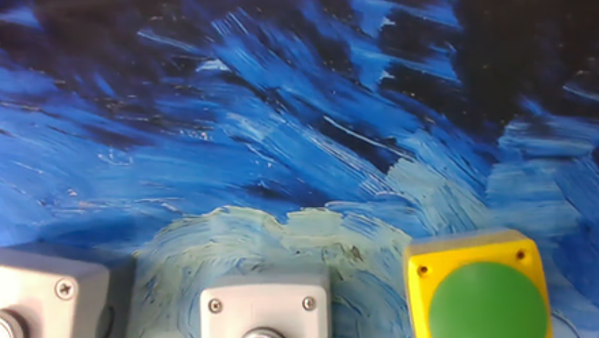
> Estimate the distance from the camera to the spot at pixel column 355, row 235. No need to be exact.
401 mm
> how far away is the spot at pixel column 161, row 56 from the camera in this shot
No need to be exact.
413 mm
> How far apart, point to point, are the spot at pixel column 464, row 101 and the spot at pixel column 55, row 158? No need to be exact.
274 mm
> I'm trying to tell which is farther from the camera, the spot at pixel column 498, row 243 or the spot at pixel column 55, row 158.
the spot at pixel column 55, row 158
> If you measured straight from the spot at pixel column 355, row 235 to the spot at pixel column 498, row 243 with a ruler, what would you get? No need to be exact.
101 mm
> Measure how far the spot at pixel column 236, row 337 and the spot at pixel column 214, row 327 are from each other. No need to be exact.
13 mm
